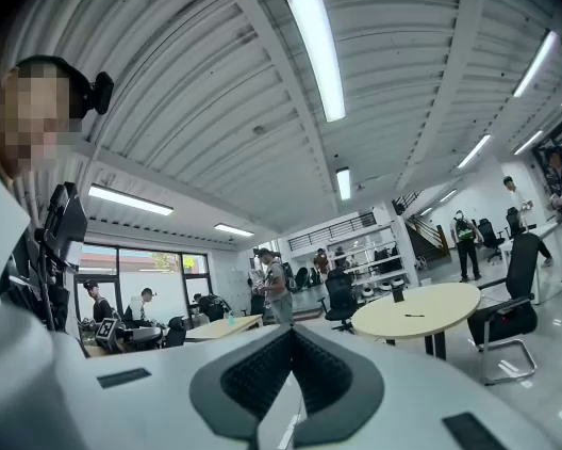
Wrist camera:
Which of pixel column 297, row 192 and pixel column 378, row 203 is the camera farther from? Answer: Pixel column 378, row 203.
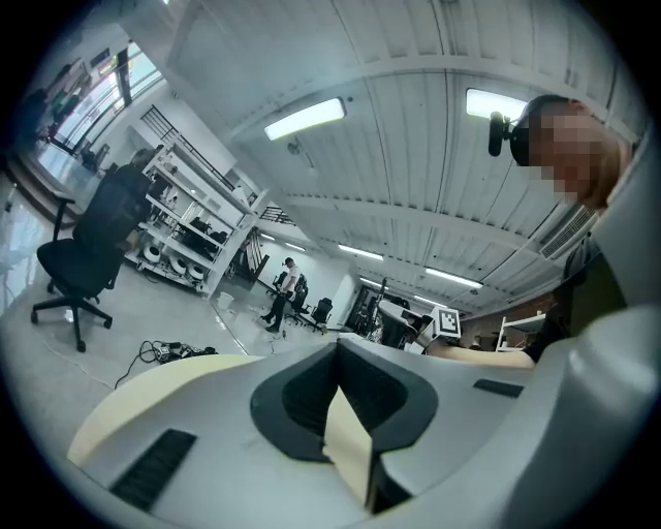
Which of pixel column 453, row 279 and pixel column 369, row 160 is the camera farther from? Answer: Pixel column 453, row 279.
